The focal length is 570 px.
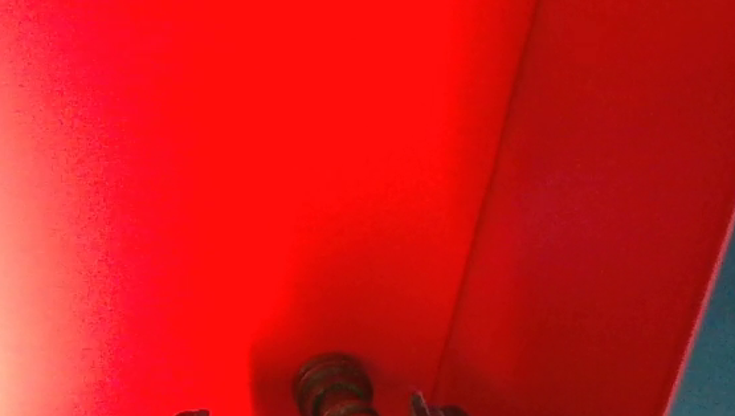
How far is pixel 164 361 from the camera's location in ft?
0.35

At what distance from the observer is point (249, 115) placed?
0.338ft

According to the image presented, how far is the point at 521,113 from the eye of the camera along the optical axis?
108 millimetres

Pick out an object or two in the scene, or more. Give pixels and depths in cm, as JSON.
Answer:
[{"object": "red tray", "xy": [13, 180], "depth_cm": 9.4}]

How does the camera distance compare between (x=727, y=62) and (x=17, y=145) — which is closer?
(x=727, y=62)

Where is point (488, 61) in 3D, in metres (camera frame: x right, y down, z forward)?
(0.022, -0.027, 0.111)

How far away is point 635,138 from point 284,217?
0.196 ft

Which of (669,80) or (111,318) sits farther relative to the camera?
(111,318)

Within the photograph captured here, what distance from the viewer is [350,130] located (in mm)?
108

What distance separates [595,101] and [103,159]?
8.1 centimetres

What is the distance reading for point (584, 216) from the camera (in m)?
0.09

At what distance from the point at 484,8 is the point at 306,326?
0.07 meters

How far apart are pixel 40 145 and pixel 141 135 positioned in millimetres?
17

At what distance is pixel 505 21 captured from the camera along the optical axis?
11.0 cm

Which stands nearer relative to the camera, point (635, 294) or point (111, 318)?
point (635, 294)

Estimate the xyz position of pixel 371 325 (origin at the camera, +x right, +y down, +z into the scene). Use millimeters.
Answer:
(1, 24, 116)

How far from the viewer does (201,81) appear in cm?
10.0

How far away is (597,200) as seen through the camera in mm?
85
